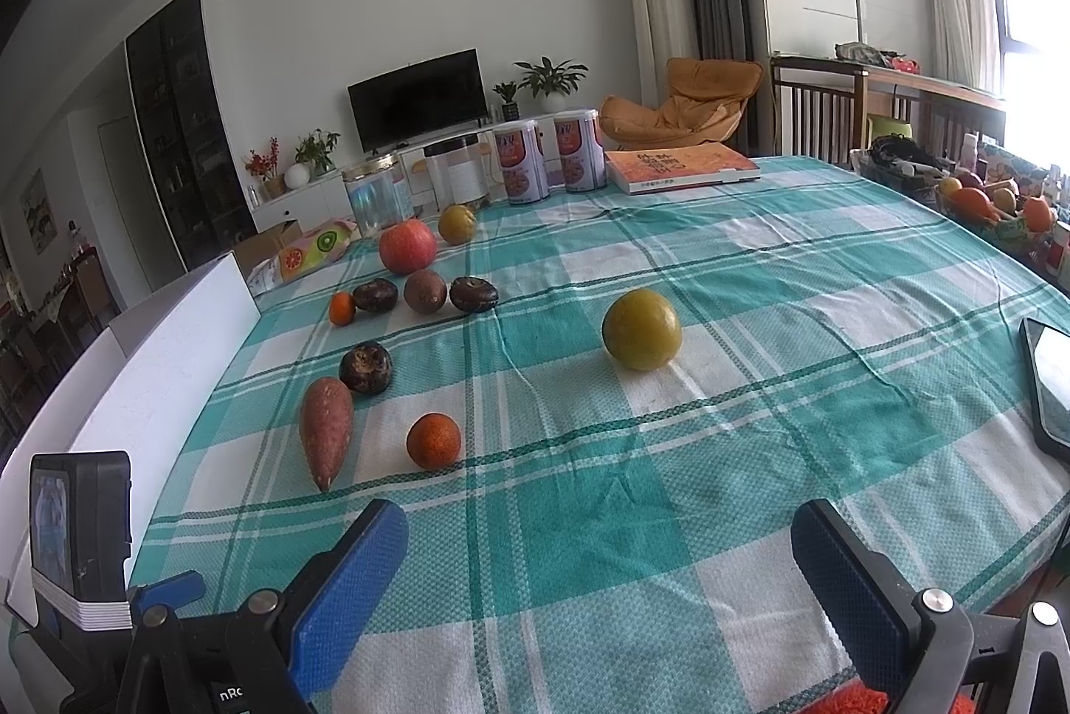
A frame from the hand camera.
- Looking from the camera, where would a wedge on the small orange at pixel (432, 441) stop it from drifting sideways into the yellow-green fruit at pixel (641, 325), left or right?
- right
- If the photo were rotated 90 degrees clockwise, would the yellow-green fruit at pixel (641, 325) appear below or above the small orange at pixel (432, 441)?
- below
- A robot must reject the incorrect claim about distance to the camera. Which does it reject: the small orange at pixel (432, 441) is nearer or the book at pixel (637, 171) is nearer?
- the book is nearer
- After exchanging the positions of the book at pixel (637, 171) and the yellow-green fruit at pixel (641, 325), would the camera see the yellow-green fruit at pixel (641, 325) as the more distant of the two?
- yes
